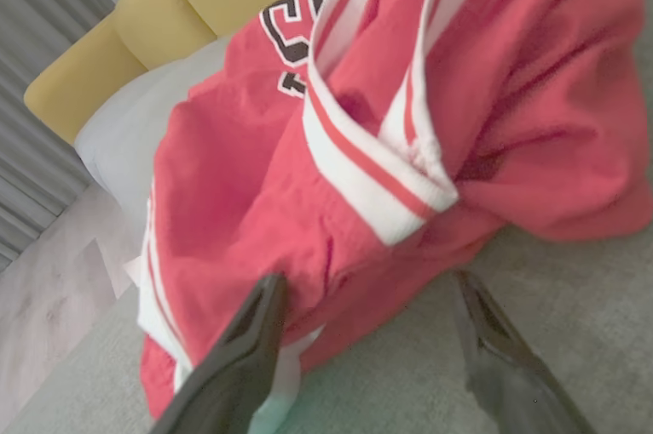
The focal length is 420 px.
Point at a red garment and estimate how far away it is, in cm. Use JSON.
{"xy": [418, 118], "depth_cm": 9.0}
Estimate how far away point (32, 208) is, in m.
2.930
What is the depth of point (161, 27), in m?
1.652
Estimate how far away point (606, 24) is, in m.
0.103
